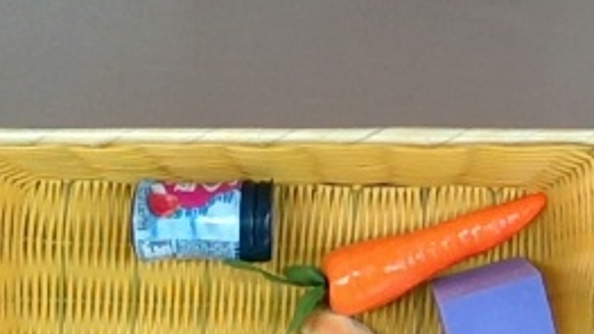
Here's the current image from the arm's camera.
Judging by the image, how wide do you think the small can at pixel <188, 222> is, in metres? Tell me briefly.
In reality, the small can at pixel <188, 222> is 0.042 m wide.
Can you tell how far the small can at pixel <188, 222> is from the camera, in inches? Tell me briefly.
In camera coordinates, the small can at pixel <188, 222> has a depth of 19.4 in.
